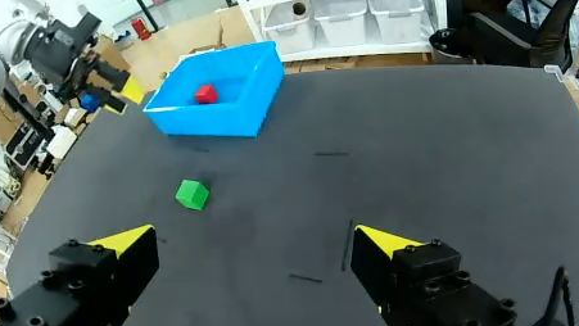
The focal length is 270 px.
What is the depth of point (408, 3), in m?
1.245
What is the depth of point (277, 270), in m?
0.264
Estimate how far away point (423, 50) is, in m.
1.267
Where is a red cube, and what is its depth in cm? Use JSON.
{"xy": [206, 95], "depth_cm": 50.0}
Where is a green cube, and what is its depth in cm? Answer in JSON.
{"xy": [191, 194], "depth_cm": 34.8}
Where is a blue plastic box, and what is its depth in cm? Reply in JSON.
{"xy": [235, 113], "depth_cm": 38.3}
